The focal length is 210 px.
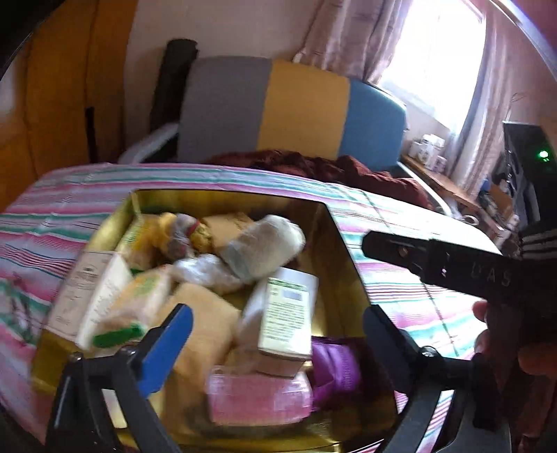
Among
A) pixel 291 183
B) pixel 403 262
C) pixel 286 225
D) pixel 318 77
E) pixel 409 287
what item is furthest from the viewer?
pixel 318 77

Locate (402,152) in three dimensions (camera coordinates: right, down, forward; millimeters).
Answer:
(891, -642, 1228)

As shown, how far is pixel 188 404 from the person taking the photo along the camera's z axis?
4.75 inches

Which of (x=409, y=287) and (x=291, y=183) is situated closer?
(x=409, y=287)

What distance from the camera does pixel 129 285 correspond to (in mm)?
159

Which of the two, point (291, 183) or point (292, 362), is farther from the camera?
point (291, 183)

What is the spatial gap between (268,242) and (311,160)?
0.801 metres

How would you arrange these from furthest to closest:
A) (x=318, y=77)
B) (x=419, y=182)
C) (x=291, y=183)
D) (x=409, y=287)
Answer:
(x=419, y=182) → (x=318, y=77) → (x=291, y=183) → (x=409, y=287)

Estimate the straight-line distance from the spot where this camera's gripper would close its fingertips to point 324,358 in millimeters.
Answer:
61

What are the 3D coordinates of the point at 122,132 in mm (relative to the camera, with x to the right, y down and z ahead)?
(-960, -690, 933)

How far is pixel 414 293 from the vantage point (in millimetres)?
257

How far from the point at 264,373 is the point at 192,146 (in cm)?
98.1

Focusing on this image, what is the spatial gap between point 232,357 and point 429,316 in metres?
0.261

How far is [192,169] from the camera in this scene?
0.415 meters

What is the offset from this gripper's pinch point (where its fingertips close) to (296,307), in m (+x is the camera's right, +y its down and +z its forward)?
(0.013, 0.010, 0.012)

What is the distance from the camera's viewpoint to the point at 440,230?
46.5 cm

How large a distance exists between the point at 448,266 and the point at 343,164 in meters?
0.837

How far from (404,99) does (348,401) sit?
1642mm

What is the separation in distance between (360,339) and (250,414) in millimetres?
111

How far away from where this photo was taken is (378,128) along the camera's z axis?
87.6 centimetres

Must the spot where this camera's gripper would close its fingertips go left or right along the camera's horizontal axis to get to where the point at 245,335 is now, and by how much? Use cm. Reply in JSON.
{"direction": "left", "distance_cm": 2.4}

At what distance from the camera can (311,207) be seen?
285 mm

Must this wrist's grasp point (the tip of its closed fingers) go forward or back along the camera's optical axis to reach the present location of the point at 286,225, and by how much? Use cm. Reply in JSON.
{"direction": "forward", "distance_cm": 6.5}

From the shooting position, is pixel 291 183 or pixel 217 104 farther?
pixel 217 104

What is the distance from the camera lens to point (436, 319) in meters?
0.225

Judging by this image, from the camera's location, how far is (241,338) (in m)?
0.155

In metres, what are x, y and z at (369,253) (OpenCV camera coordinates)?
(0.062, 0.007, 0.133)
